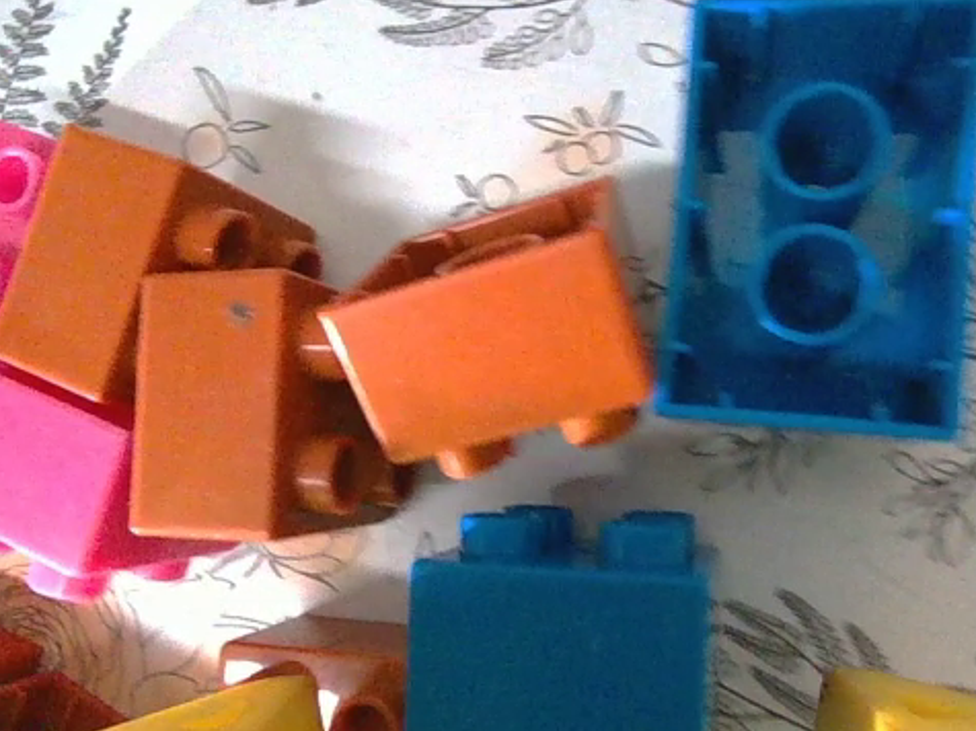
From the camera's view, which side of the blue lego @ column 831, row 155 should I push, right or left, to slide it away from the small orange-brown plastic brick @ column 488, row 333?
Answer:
left
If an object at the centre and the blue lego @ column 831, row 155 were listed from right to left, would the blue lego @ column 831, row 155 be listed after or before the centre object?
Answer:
before
